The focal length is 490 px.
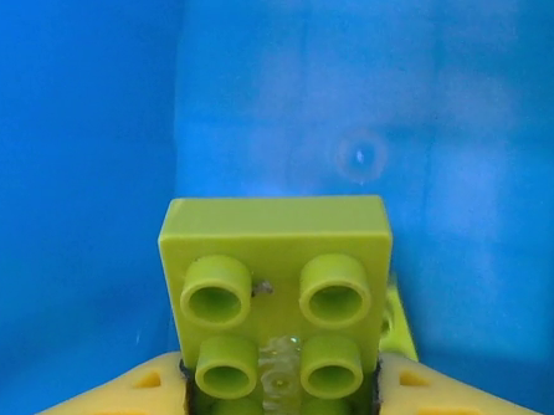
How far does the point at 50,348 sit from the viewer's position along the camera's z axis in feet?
0.39

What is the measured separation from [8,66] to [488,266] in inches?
5.45

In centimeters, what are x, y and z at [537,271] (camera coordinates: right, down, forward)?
(7.8, 1.9, 14.6)

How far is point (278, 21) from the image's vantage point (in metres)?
0.16

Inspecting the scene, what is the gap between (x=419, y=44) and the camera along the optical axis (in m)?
0.15

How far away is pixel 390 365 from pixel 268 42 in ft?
0.37

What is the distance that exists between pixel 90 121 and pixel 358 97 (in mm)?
80

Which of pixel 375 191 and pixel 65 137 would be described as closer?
pixel 65 137

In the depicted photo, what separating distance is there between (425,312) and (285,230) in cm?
10.5

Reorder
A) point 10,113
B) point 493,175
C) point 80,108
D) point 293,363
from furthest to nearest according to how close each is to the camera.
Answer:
point 493,175 → point 80,108 → point 10,113 → point 293,363

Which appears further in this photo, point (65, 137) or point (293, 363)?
point (65, 137)

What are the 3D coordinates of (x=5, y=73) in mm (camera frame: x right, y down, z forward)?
(-55, -27, 97)

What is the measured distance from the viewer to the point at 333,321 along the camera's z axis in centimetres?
6.9

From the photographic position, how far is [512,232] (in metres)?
0.15

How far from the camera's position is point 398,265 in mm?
156

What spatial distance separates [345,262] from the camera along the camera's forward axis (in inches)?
2.59

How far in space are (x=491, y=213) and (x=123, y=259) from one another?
11.2cm

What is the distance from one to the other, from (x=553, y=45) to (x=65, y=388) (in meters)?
0.16

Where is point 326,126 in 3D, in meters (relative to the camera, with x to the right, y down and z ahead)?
(0.016, -0.026, 0.157)

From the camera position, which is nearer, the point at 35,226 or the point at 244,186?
the point at 35,226

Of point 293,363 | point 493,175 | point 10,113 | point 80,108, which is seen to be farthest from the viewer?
point 493,175

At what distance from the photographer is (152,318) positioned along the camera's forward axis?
166 mm

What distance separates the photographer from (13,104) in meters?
0.10
